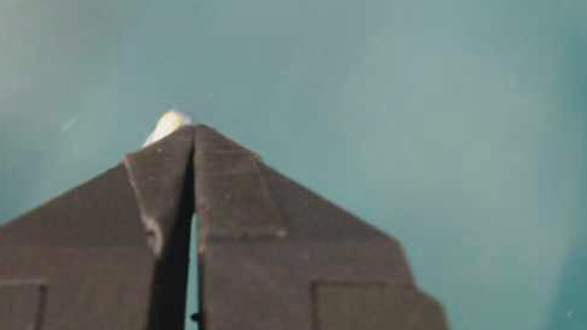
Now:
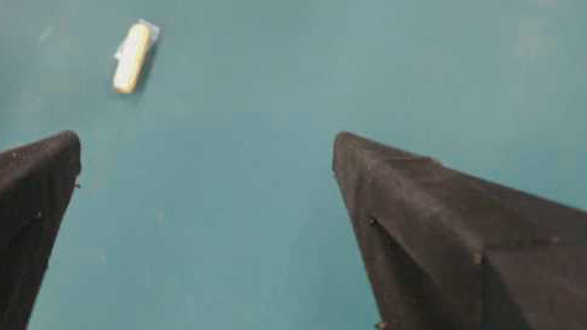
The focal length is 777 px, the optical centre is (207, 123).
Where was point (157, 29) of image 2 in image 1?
[188, 116]
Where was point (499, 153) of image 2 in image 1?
[561, 262]
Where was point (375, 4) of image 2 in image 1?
[418, 100]
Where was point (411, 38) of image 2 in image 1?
[458, 137]
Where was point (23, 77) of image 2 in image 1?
[43, 167]
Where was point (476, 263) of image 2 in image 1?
on the gripper
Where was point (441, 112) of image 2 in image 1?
[495, 216]
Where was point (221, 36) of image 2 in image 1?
[255, 130]
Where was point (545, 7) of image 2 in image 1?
out of view
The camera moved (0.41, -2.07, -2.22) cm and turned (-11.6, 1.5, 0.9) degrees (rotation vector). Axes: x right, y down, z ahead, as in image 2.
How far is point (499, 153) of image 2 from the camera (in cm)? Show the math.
In image 1: (561, 262)
Lens distortion: small
Corrected for the turn = (561, 262) rotated by (11.6, -1.5, -0.9) degrees = (533, 97)
Shift in y = 97 - 153 = -56 px
Pixels from centre = 97 - 123 = -26 px
Depth = (focal length · move down - pixels from centre · move ahead) / shift = (777 · (-2.07) - (-26) · (-2.22)) / (-56) = (-1608.39 - 57.72) / (-56) = -1666.11 / (-56) = 29.8 cm
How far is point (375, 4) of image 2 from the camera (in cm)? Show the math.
In image 1: (418, 100)
Lens distortion: small
Corrected for the turn = (418, 100) rotated by (11.6, -1.5, -0.9) degrees = (400, -63)
Shift in y = -63 - 4 = -67 px
Pixels from centre = -63 - 123 = -186 px
Depth = (focal length · move down - pixels from centre · move ahead) / shift = (777 · (-2.07) - (-186) · (-2.22)) / (-67) = (-1608.39 - 412.92) / (-67) = -2021.31 / (-67) = 30.2 cm
